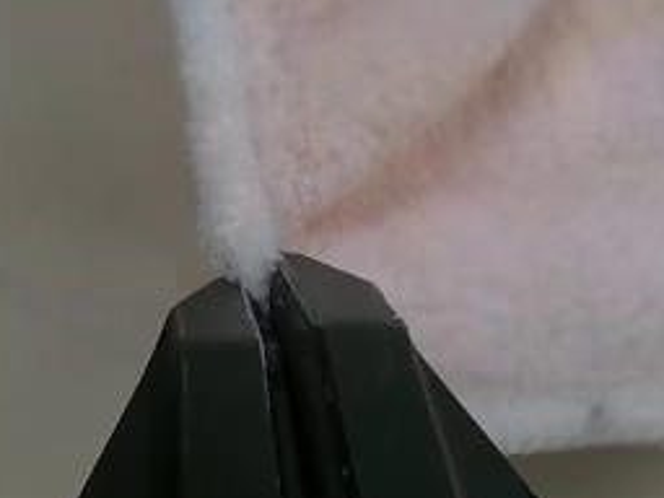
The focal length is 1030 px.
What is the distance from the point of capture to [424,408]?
0.071 metres

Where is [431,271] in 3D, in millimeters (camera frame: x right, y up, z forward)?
(11, -2, 118)

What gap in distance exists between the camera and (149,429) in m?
0.070

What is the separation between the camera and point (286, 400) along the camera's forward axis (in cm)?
7.7

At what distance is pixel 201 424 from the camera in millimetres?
68

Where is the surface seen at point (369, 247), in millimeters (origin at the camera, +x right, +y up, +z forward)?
(4, 0, 117)

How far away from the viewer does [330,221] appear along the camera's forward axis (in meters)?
0.115

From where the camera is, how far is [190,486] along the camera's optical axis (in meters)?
0.064

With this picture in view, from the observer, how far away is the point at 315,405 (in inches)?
2.83

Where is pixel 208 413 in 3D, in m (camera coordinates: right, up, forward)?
(-0.008, -0.011, 0.069)

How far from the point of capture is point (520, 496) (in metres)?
0.070

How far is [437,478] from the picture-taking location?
0.066m
